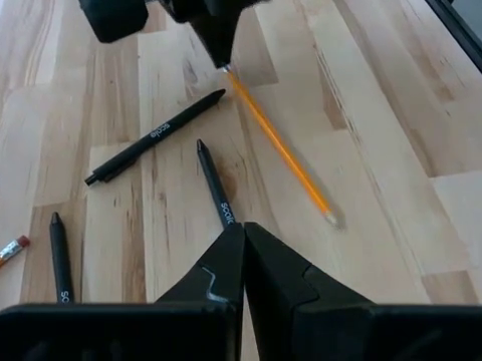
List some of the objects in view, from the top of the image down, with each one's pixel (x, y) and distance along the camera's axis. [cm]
1. black pen: [109, 169], 26.0 cm
2. black pen: [225, 212], 23.4 cm
3. black pen: [58, 240], 23.6 cm

